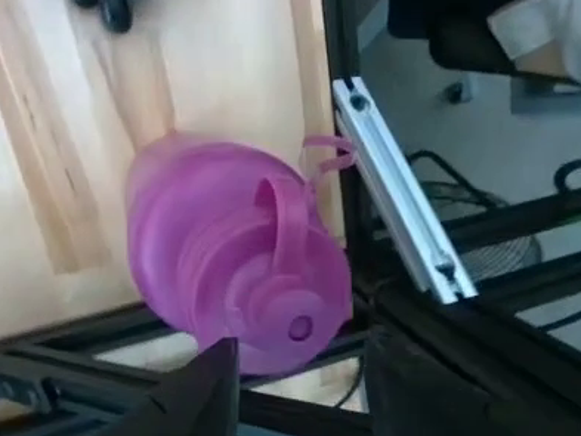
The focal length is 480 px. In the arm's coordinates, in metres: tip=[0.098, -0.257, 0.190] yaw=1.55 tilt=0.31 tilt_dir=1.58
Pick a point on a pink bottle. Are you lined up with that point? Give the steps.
Pink bottle: pixel (238, 265)
Where the gripper would land: (289, 334)
Offset right in the picture: about -0.007 m
Offset up in the picture: about 0.013 m
Picture right, in the arm's axes = (cos(yaw), sin(yaw)) = (cos(1.55), sin(1.55)) = (0.021, 1.000)
Picture up, in the arm's axes = (-sin(yaw), cos(yaw)) = (-1.000, 0.021)
Move = offset right * picture right + offset up * picture up = -0.007 * (0.021, 1.000) + 0.013 * (-1.000, 0.021) = (-0.013, -0.007) m
Goal = tip + move = (0.098, -0.257) + (-0.013, -0.007) = (0.085, -0.264) m
Length of the move = sqrt((-0.013)^2 + (-0.007)^2) = 0.015 m
Lined up (within 0.02 m)? 0.015 < 0.02, so yes
